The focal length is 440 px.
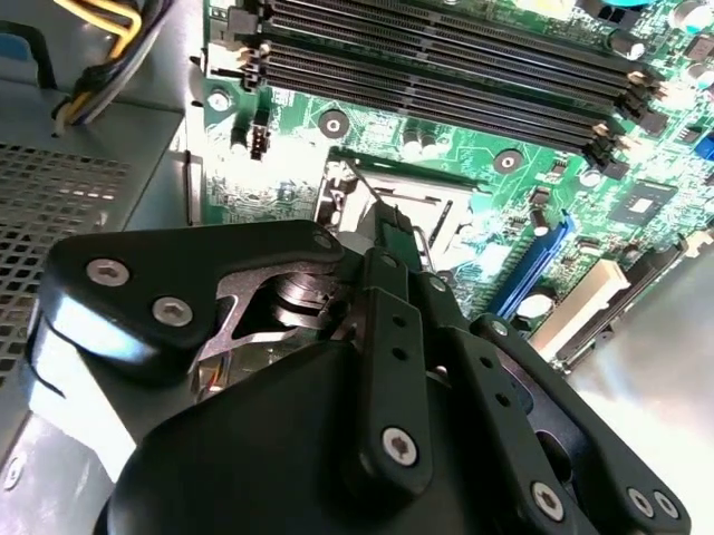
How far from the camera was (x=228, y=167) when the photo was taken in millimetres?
185

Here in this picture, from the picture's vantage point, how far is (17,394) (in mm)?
89

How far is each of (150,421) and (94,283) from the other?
0.02 m

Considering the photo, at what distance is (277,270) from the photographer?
101mm

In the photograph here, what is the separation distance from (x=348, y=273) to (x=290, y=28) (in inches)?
3.30

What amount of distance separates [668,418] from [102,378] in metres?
0.28

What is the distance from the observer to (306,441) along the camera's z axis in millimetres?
66

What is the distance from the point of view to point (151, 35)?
13.5 cm

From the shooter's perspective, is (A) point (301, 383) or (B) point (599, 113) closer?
(A) point (301, 383)

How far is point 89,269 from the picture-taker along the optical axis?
0.235ft

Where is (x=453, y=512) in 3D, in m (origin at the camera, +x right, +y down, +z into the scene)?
(0.015, 0.037, 0.065)

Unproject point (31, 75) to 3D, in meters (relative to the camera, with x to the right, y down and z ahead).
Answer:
(-0.121, -0.071, 0.162)

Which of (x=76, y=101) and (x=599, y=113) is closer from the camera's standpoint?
(x=76, y=101)

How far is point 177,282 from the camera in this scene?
79mm

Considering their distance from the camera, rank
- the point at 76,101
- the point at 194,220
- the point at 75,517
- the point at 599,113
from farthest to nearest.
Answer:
1. the point at 194,220
2. the point at 599,113
3. the point at 76,101
4. the point at 75,517

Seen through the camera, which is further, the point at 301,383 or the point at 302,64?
the point at 302,64

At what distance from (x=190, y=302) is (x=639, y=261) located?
0.23 metres

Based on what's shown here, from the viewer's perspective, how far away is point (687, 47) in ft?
0.50

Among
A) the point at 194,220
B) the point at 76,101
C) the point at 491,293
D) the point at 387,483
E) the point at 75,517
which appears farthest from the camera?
the point at 491,293

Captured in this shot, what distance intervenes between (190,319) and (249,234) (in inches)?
1.30

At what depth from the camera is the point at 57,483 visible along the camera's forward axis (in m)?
0.11

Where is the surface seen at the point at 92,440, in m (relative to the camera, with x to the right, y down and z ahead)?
(-0.044, 0.029, 0.072)

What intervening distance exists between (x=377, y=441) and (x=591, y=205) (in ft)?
0.60
